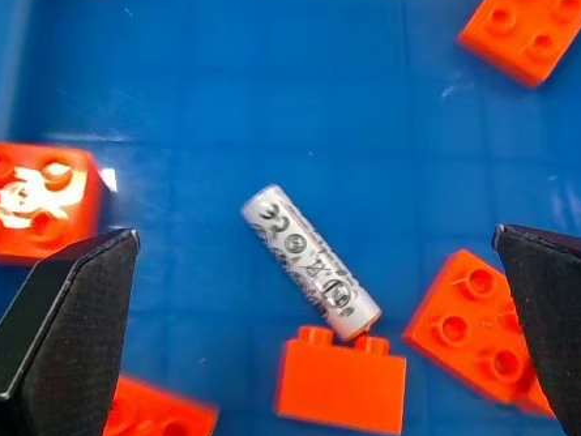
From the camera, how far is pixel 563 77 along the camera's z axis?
0.187 meters

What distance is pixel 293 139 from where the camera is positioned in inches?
6.66

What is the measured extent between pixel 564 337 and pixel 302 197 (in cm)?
9.1

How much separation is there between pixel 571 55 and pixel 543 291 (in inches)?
5.13

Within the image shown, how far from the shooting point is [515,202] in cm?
17.4

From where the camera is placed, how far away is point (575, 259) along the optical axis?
8.2 cm

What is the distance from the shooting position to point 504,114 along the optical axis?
182 millimetres

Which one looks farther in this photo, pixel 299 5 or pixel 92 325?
pixel 299 5

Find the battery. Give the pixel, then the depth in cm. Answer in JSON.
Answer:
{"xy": [310, 260], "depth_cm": 14.9}

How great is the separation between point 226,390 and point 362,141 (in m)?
0.089

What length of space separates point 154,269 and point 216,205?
0.027m

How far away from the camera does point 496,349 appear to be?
14.7 centimetres

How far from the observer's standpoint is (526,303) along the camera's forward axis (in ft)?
0.320

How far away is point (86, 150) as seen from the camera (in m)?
0.156

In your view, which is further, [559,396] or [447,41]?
[447,41]

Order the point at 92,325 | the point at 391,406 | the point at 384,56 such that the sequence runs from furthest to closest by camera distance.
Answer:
1. the point at 384,56
2. the point at 391,406
3. the point at 92,325

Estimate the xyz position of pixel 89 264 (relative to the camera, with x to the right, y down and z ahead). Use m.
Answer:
(-0.031, 0.007, 0.076)

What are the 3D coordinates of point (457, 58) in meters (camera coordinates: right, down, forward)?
(0.058, -0.056, 0.185)
